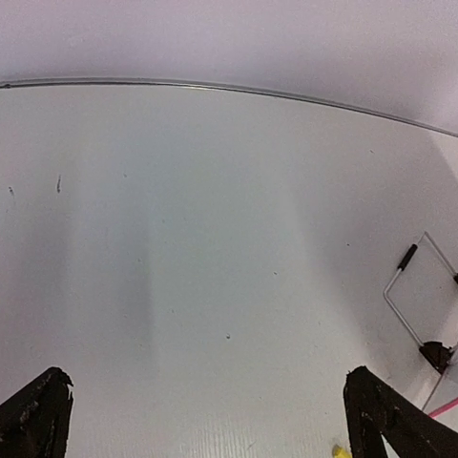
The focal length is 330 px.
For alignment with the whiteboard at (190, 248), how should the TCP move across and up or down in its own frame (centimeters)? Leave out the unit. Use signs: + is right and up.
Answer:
(-2.4, -9.4)
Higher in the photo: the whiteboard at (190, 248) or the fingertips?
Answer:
the whiteboard at (190, 248)
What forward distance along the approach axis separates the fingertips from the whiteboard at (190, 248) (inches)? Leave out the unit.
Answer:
9.9
